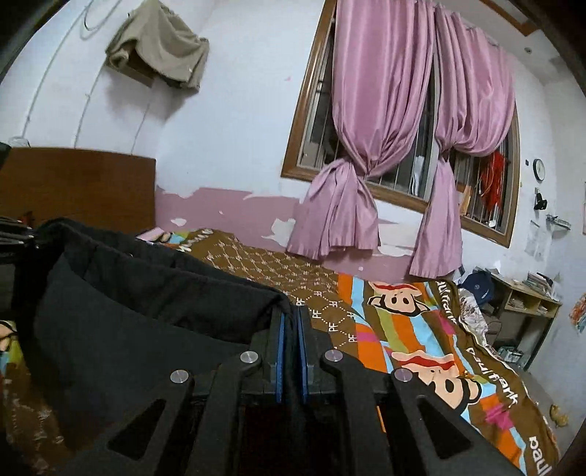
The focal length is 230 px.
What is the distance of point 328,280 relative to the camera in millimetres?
997

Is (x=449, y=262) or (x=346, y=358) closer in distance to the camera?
(x=346, y=358)

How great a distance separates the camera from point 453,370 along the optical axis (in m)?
0.503

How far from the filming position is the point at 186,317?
0.147 metres

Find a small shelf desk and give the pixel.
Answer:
[524,304]

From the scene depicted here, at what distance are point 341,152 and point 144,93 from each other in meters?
1.265

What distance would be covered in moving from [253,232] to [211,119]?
779mm

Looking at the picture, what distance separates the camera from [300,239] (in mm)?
1228

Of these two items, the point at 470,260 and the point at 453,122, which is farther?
the point at 470,260

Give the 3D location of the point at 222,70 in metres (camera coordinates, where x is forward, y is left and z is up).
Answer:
(1.074, 0.446, 1.221)

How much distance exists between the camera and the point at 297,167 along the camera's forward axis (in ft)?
3.922

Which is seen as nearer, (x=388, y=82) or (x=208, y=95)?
(x=388, y=82)

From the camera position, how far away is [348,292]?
0.960 m

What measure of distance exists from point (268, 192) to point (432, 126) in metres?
1.141

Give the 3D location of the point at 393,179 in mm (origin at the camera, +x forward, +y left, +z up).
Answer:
(1189, -621, 447)

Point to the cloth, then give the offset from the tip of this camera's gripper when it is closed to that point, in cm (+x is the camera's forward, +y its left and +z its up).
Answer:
(128, 322), offset (0.3, 12.2, -1.5)

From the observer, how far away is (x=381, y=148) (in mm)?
1066

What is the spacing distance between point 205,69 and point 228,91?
1.045ft

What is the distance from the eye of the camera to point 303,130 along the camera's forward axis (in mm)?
1142
